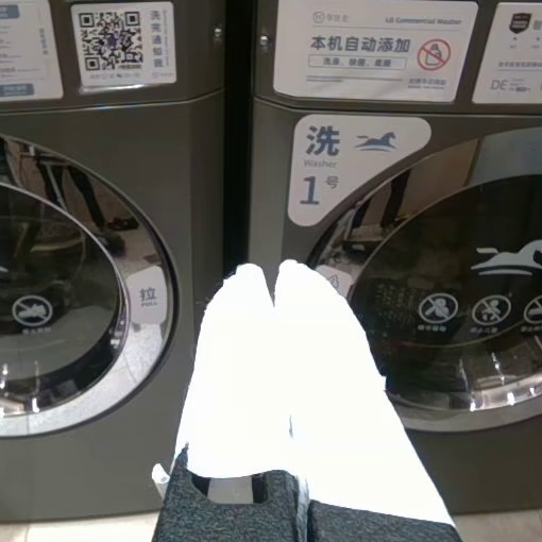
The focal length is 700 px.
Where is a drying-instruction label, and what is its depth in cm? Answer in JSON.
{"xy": [366, 49], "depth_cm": 70.0}
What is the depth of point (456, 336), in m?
1.01
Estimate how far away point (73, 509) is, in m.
1.32
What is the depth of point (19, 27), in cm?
68.3
